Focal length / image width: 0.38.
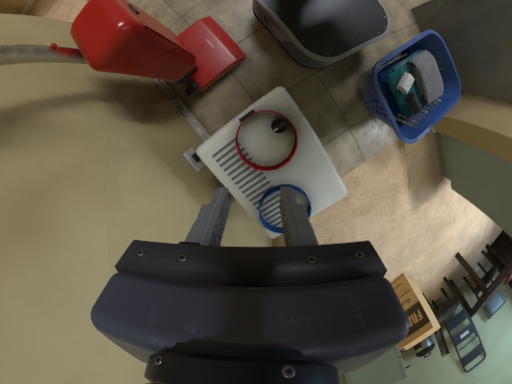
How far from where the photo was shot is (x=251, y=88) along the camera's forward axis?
81.7 centimetres

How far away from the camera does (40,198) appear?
0.158m

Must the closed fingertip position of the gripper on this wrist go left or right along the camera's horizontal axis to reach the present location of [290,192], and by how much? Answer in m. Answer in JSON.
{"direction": "right", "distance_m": 0.028}

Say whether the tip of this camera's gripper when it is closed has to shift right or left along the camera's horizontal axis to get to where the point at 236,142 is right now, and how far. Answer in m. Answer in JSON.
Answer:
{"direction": "left", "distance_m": 0.039}

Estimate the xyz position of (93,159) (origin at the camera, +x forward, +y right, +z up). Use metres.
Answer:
(0.287, -0.326, 0.065)

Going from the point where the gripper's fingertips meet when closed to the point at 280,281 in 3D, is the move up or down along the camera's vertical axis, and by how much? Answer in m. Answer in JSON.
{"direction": "down", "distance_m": 0.025}

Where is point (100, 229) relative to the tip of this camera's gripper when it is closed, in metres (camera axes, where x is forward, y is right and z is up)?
(0.080, -0.256, -0.058)

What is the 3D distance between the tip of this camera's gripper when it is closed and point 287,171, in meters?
0.291

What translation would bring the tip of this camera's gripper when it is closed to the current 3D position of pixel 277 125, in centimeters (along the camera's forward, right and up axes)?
(21.3, 4.5, 14.0)

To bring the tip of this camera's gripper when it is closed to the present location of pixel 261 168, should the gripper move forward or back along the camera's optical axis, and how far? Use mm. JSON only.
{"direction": "forward", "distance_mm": 256}

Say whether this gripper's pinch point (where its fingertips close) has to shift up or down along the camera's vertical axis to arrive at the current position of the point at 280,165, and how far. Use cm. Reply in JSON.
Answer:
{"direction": "up", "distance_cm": 6.2}

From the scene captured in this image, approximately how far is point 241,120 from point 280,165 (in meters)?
0.127

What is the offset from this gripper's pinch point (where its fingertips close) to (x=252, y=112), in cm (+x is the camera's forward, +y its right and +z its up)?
(19.5, -0.6, 16.1)

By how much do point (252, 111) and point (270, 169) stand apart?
0.423 ft

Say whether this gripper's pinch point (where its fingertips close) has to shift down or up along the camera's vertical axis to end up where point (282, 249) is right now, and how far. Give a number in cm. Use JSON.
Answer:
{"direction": "down", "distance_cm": 1.8}

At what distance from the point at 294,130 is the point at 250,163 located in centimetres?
11.9

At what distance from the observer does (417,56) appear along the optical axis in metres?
0.477

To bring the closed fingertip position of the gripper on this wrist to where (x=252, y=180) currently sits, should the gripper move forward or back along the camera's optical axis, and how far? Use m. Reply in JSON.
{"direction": "forward", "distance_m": 0.286}

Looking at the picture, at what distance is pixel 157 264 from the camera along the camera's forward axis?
0.215ft

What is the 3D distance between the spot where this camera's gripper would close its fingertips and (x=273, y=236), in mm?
383
